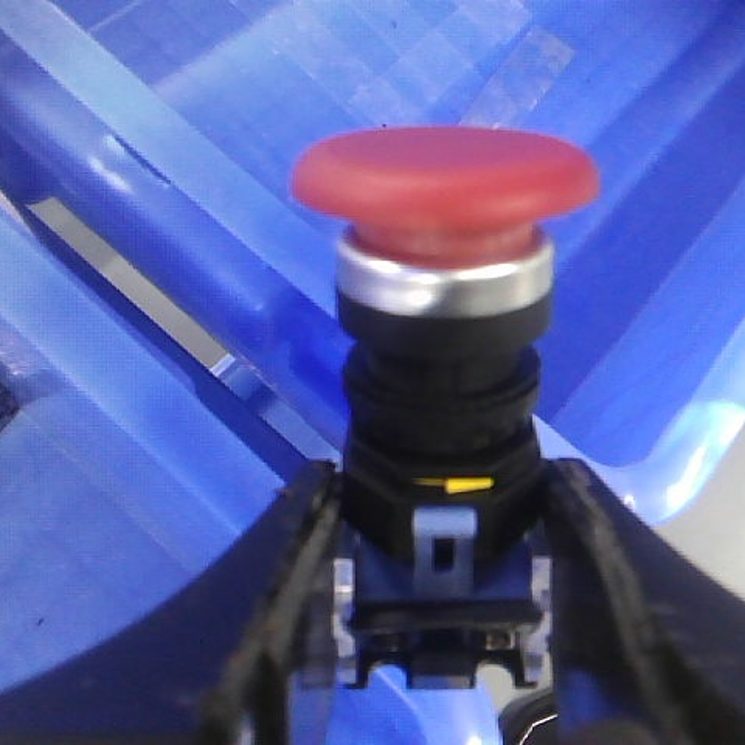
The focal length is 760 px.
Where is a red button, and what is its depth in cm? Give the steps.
Pixel: (441, 197)
Endpoints: (293, 191), (585, 202)
Size in the image = sqrt((585 - 293)^2 + (202 - 191)^2) = 292 px
Actual size ≈ 3.7 cm
Distance from the camera = focal length * actual size / size in the image = 760 * 3.7 / 292 = 9.6 cm
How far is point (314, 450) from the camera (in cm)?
34.8
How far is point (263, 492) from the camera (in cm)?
17.8
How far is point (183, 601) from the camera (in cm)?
7.5
